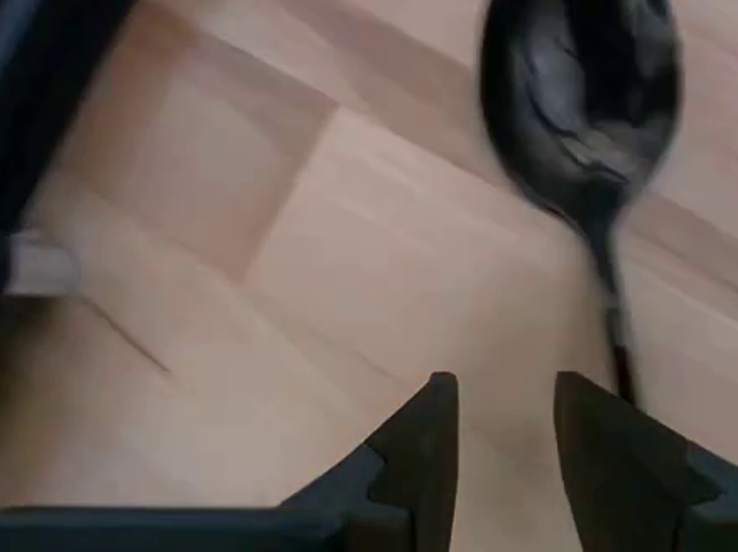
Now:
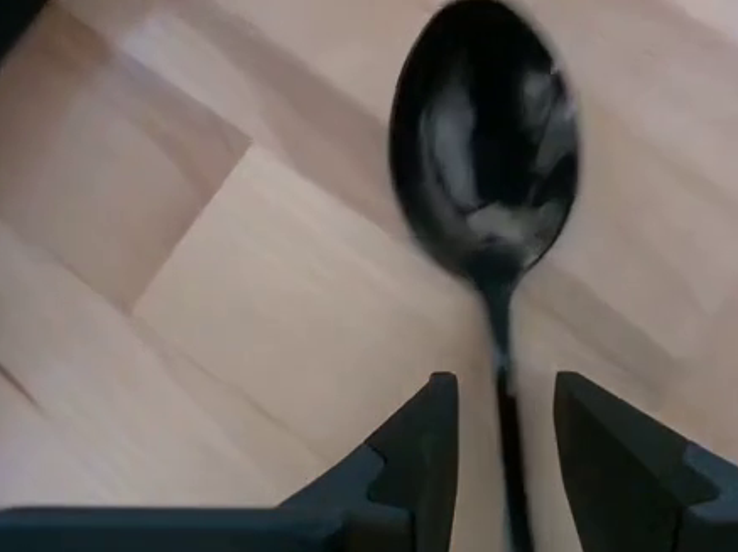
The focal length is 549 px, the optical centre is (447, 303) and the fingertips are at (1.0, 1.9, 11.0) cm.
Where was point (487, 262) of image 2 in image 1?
[588, 198]
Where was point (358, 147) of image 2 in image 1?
[445, 98]
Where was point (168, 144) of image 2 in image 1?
[258, 117]
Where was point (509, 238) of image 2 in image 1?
[609, 168]
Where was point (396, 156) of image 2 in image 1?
[485, 95]
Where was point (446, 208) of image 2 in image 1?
[542, 143]
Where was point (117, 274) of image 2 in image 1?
[226, 246]
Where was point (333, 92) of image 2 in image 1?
[414, 45]
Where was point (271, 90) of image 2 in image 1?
[351, 51]
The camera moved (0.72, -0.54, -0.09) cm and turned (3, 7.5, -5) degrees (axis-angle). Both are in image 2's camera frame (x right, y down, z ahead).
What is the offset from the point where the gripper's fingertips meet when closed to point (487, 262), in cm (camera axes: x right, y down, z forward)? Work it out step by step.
In image 1: (588, 198)
Lens distortion: small
Without the rotation = (588, 198) rotated by (-3, -7.5, 5) degrees = (520, 239)
Parallax in x = 520 - 487 = 33 px
Pixels from centre = 520 - 447 = 73 px
Depth = (focal length * move right - pixels from centre * move ahead) / parallax = (549 * 0.72 - 73 * (-0.09)) / 33 = (395.28 - (-6.57)) / 33 = 401.85 / 33 = 12.2 cm
Right of the camera = (x - centre x) * depth / focal length = (487 - 447) * 12.2 / 549 = 0.9 cm
Down from the camera = (y - centre y) * depth / focal length = (262 - 303) * 12.2 / 549 = -0.9 cm
Offset = (right, down, depth) - fingertips = (0.9, -0.9, 12.2) - (1.0, 1.9, 11.0) = (-0.1, -2.8, 1.2) cm
Is that point where the fingertips would close? no
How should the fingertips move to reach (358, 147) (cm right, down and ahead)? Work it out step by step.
In image 1: (445, 98)
Lens distortion: small
Without the rotation = (445, 98) rotated by (-3, -7.5, 5) degrees = (390, 126)
Parallax in x = 390 - 358 = 32 px
Pixels from centre = 390 - 447 = -57 px
Depth = (focal length * move right - pixels from centre * move ahead) / parallax = (549 * 0.72 - (-57) * (-0.09)) / 32 = (395.28 - 5.13) / 32 = 390.15 / 32 = 12.2 cm
Right of the camera = (x - centre x) * depth / focal length = (358 - 447) * 12.2 / 549 = -2.0 cm
Down from the camera = (y - centre y) * depth / focal length = (147 - 303) * 12.2 / 549 = -3.5 cm
Offset = (right, down, depth) - fingertips = (-2.0, -3.5, 12.2) - (1.0, 1.9, 11.0) = (-3.0, -5.4, 1.2) cm
Is that point where the fingertips would close? no
